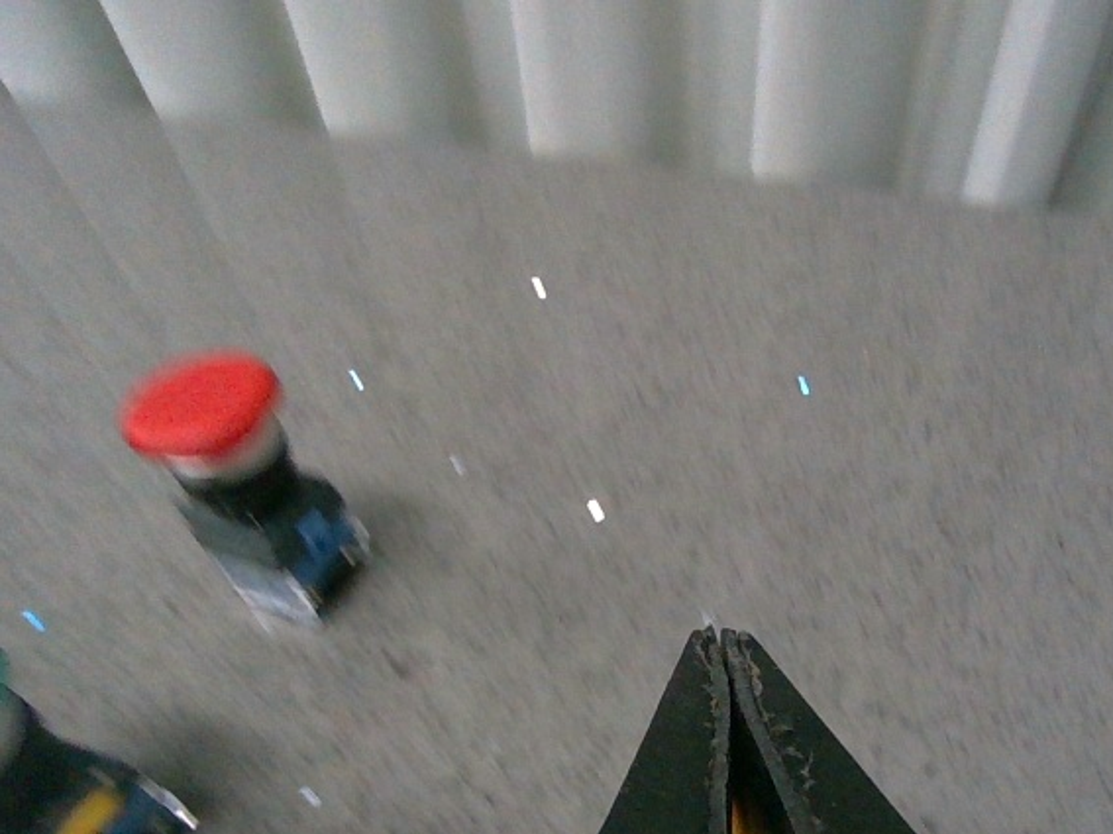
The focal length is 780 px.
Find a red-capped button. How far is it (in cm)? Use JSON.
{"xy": [199, 407], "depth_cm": 20.9}
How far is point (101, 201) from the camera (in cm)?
45.4
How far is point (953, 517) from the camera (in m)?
0.258
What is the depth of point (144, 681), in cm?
23.1
